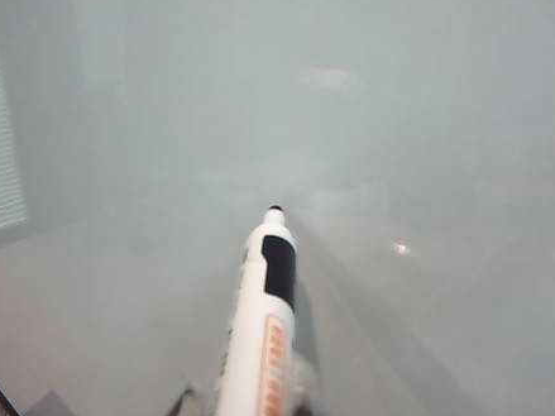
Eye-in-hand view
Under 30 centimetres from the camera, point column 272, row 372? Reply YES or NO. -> YES.
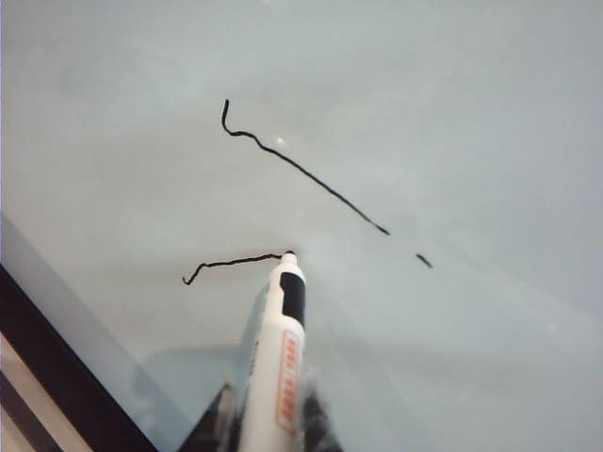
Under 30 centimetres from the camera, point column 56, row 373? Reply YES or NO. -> NO.
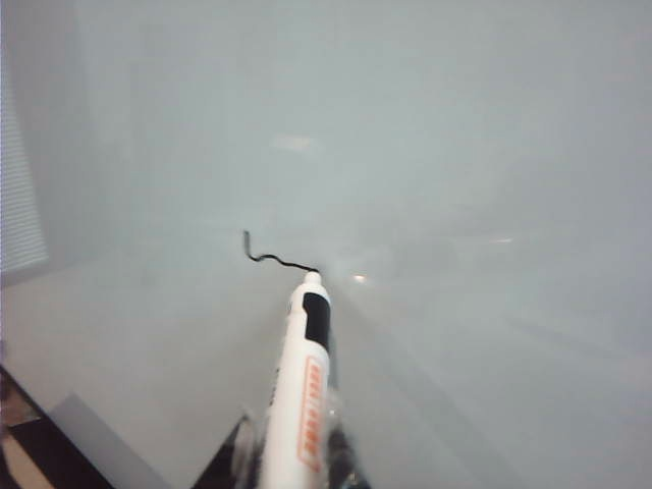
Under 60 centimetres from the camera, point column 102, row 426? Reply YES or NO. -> YES.
